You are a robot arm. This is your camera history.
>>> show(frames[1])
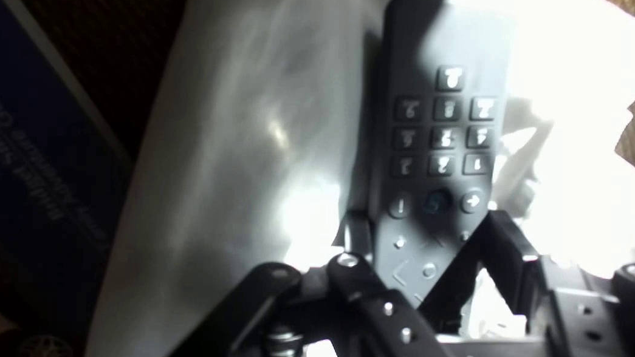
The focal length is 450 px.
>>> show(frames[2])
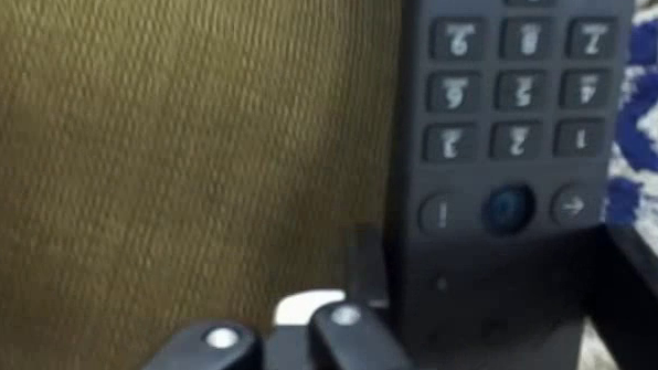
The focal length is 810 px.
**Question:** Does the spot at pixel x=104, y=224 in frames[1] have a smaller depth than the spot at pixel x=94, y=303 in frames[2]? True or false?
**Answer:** True.

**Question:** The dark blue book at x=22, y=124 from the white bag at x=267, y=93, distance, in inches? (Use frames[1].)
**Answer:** 3.3 in.

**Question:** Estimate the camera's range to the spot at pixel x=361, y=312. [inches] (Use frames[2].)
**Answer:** 4.9 in.

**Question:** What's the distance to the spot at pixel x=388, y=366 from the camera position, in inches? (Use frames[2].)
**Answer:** 4.2 in.

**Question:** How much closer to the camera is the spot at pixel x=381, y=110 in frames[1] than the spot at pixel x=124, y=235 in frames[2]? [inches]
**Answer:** 8.7 in.

